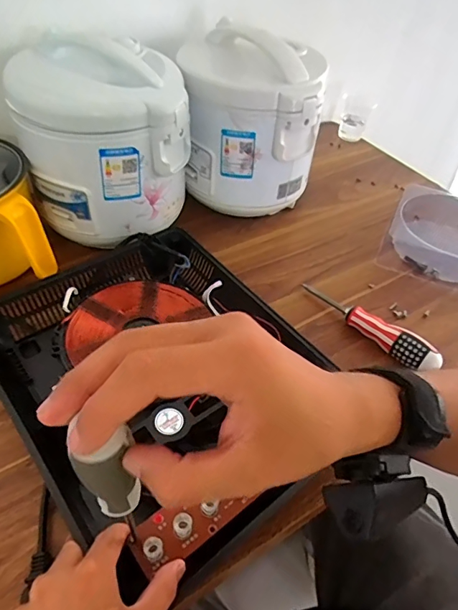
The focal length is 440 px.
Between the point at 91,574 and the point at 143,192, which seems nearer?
the point at 91,574

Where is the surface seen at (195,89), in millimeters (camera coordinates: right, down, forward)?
(-42, -272, 552)

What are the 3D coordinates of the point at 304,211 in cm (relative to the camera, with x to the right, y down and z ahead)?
(12.3, -15.2, 70.9)

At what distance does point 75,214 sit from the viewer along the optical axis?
0.552 metres

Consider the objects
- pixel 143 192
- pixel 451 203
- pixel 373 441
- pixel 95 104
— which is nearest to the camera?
pixel 373 441

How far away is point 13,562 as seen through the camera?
35.2 centimetres

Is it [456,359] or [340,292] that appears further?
[340,292]

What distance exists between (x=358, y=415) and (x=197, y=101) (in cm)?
47.7

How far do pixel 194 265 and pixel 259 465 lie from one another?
390 millimetres

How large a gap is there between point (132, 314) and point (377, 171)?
0.596 m

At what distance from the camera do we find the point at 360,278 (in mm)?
607

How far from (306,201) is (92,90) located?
1.235 ft

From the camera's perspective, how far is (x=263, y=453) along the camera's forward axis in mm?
185

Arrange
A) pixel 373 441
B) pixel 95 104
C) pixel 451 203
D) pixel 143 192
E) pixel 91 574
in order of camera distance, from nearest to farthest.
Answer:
pixel 373 441 → pixel 91 574 → pixel 95 104 → pixel 143 192 → pixel 451 203

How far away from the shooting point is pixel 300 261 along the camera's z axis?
627 millimetres

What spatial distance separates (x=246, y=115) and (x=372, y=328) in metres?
0.308

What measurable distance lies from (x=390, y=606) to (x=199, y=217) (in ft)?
1.817

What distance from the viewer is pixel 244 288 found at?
1.640 feet

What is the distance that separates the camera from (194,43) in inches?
27.05

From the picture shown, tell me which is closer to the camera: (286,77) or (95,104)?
(95,104)

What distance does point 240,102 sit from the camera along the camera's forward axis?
1.785 ft

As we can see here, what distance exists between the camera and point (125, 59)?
0.493 m

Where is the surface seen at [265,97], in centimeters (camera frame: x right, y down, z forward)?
(4.6, -25.7, 54.1)
